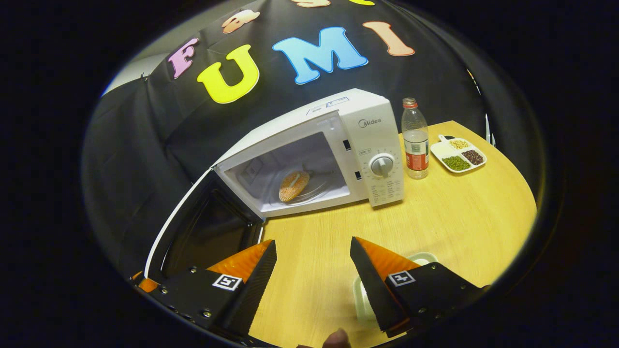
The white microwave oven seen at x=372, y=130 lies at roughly 8 inches from the camera.
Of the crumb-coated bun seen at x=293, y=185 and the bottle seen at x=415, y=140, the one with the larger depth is the crumb-coated bun.
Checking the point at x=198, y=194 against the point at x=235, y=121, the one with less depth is the point at x=198, y=194.
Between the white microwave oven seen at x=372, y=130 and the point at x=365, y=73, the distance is 17 inches.
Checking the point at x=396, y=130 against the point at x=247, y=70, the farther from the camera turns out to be the point at x=247, y=70.
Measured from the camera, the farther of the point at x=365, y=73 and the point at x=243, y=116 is the point at x=243, y=116.
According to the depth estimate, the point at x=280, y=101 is 23 inches from the camera.
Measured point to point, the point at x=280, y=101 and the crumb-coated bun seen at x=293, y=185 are 17 inches apart.
